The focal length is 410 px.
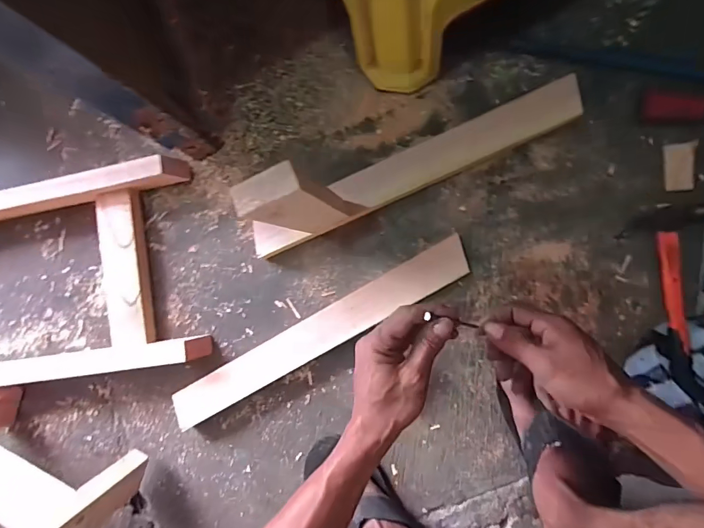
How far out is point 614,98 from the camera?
1.747 ft

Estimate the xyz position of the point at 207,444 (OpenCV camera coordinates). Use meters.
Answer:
(-0.217, 0.272, 0.626)

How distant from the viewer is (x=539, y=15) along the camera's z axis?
0.552 m

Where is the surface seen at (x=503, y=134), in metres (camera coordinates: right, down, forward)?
(0.203, -0.174, 0.553)

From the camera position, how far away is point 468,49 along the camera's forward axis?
0.568m

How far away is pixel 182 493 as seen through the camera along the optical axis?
62.9 cm

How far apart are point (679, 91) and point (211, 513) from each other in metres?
0.857

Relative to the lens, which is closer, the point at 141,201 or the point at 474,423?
the point at 474,423

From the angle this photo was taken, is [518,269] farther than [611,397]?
Yes

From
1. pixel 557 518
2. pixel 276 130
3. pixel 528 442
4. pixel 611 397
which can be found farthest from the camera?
pixel 276 130

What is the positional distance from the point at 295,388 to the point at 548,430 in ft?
1.106

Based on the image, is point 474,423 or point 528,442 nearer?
point 528,442

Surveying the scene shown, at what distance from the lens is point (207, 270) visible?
25.13 inches

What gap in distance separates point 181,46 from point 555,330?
660 mm

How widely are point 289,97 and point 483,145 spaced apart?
294 mm

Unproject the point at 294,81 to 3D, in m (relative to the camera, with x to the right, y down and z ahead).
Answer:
(-0.087, -0.276, 0.626)

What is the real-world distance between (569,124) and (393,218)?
257 mm

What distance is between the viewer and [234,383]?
59.7 cm

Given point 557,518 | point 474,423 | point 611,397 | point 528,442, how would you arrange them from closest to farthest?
point 611,397 → point 557,518 → point 528,442 → point 474,423

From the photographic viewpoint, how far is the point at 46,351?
0.672 m

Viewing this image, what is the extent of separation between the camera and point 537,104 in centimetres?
53.5

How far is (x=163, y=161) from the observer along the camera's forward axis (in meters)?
0.609

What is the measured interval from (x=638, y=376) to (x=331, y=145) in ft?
1.631
